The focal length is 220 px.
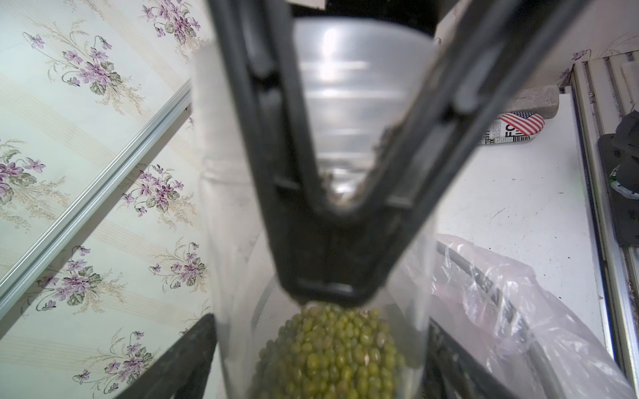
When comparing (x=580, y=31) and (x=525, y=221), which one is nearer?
(x=525, y=221)

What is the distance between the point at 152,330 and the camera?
0.524m

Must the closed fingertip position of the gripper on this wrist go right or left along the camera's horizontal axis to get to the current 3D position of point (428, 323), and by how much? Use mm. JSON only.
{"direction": "right", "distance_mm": 42}

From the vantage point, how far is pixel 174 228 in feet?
1.851

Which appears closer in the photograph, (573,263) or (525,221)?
(573,263)

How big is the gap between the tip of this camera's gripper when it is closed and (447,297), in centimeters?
12.6

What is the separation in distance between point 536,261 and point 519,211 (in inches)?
3.43

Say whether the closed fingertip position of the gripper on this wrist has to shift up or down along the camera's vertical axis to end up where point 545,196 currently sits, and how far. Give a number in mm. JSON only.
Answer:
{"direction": "up", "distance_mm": 51}

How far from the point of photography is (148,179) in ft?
1.714

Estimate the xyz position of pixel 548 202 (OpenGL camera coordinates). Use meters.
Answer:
(0.404, -0.009, -0.387)

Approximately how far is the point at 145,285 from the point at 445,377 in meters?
0.633

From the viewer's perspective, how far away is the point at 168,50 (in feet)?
1.792

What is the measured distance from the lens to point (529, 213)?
0.392m

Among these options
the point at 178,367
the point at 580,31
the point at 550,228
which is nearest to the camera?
the point at 178,367

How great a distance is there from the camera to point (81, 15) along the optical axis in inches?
16.99

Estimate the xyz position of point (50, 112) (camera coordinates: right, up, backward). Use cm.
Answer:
(-48.2, 14.3, -40.6)

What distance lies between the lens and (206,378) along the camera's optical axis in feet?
0.280

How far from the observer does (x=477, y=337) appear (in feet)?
0.498

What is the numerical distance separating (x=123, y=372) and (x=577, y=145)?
1004 mm

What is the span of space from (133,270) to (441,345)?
2.056 feet

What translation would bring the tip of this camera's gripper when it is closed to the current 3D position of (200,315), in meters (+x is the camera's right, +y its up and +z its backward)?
(-0.310, -0.249, -0.508)

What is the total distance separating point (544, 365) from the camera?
0.385ft

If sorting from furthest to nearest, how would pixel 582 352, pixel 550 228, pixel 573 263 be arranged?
pixel 550 228
pixel 573 263
pixel 582 352

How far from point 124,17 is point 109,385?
0.730m

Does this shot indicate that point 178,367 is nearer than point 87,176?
Yes

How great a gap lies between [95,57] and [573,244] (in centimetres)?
90.7

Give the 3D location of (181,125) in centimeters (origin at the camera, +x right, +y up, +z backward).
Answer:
(-34.3, 17.1, -57.5)
